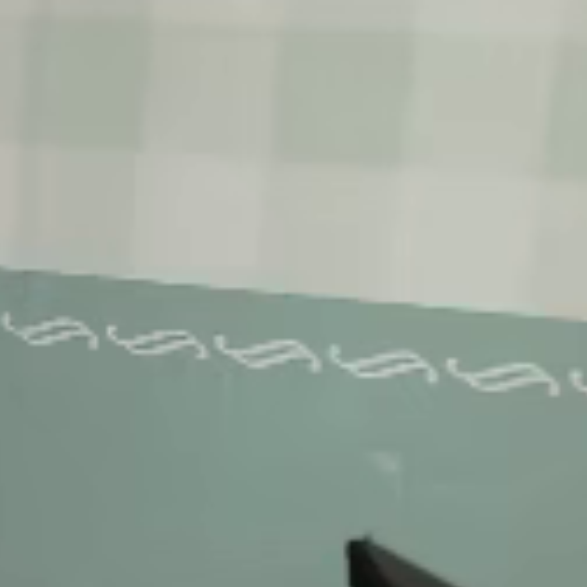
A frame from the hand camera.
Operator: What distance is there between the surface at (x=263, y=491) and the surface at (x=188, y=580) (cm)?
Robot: 3.9 centimetres
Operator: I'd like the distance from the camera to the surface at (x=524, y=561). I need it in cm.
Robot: 33.8 centimetres
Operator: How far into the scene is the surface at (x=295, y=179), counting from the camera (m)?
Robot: 0.333 metres
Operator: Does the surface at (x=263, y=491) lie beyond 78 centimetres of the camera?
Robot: no
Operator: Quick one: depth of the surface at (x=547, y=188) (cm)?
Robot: 32.9 centimetres
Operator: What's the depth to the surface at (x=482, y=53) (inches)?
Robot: 12.9 inches
